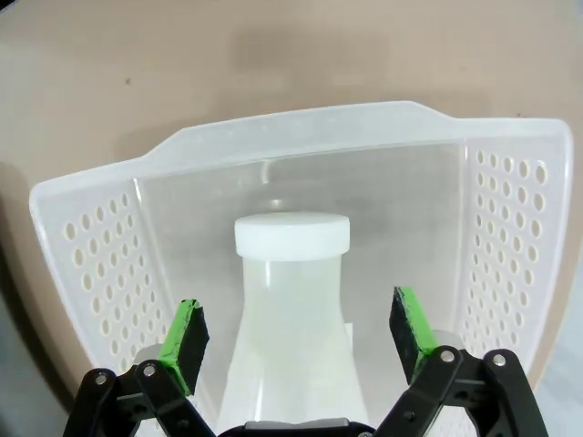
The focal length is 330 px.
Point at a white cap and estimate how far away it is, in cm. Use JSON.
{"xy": [276, 236], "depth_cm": 12.7}
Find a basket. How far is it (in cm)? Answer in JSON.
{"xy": [454, 202], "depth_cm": 17.9}
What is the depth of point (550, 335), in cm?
21.8
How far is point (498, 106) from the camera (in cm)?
16.1
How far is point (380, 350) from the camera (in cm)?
21.3
